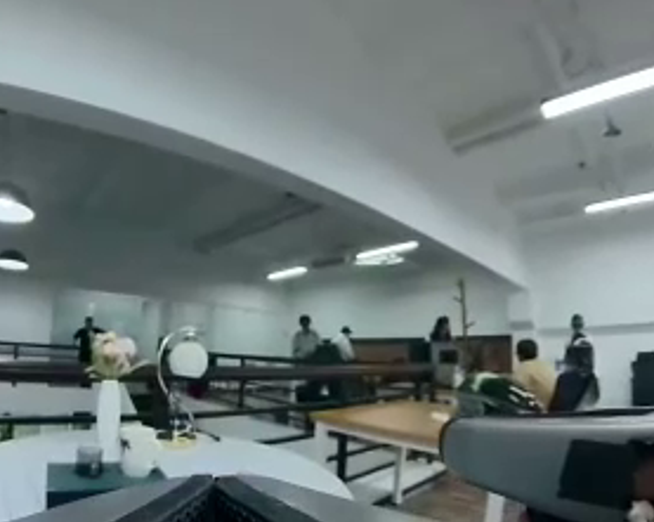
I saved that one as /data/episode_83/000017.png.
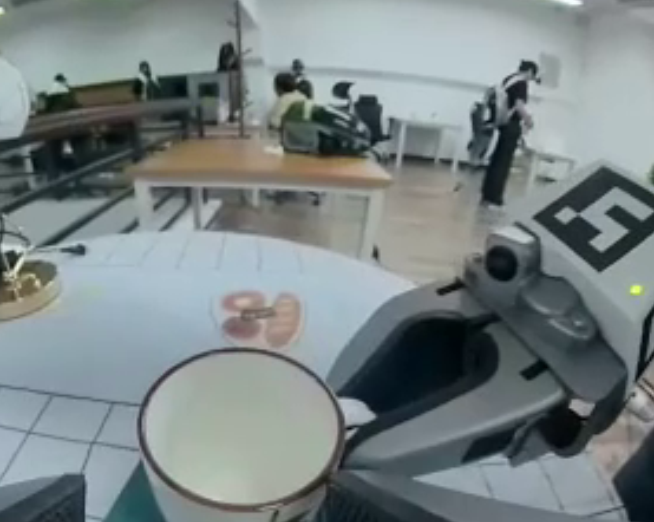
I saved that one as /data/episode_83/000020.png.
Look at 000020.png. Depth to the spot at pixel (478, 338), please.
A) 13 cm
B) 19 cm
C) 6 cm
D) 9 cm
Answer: B
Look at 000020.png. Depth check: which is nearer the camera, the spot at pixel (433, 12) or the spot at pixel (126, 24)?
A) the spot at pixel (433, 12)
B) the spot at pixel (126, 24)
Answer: B
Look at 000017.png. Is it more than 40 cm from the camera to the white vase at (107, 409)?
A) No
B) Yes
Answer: B
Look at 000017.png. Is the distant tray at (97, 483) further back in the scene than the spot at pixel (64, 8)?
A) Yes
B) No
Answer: B
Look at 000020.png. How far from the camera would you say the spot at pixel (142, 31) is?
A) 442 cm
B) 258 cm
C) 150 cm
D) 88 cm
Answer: A
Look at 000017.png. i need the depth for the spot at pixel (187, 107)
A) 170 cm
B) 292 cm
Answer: A
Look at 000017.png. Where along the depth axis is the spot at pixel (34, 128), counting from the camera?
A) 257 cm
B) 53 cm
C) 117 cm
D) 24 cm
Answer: A
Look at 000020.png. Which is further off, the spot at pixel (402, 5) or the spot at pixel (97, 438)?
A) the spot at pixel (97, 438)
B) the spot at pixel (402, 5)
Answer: B
